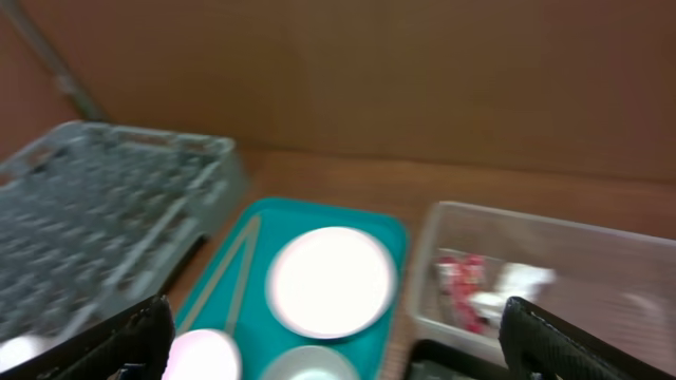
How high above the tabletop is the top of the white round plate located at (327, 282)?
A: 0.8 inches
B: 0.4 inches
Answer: A
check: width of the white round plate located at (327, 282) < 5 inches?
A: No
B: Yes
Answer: A
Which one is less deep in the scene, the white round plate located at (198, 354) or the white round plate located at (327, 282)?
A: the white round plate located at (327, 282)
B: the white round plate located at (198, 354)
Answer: B
